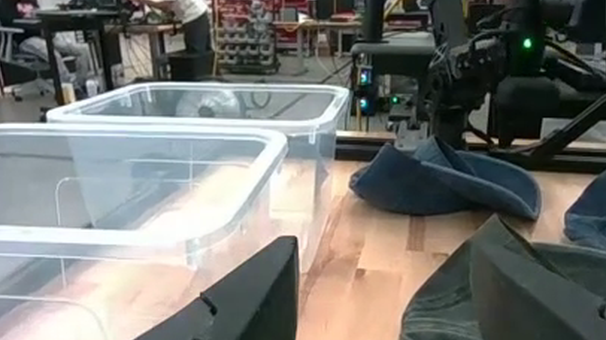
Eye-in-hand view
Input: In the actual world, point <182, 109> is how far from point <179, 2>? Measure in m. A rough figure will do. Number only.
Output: 3.21
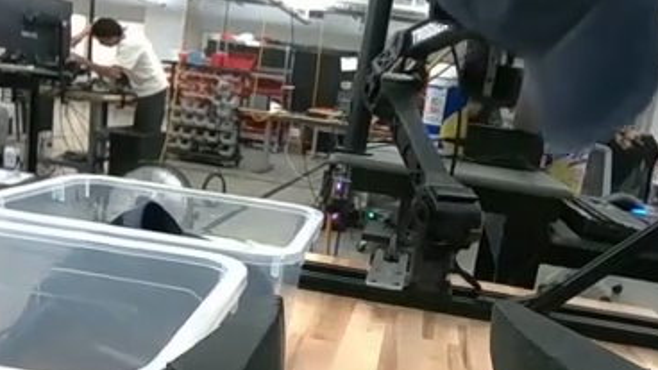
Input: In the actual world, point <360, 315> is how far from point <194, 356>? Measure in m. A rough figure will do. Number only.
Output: 0.59
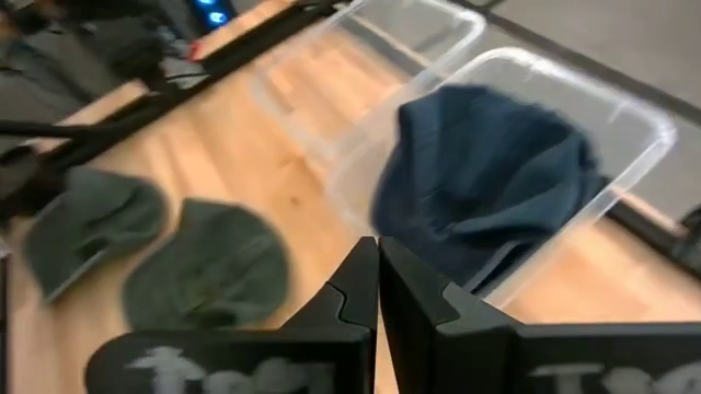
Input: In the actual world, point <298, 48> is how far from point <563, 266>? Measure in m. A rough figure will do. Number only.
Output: 0.60
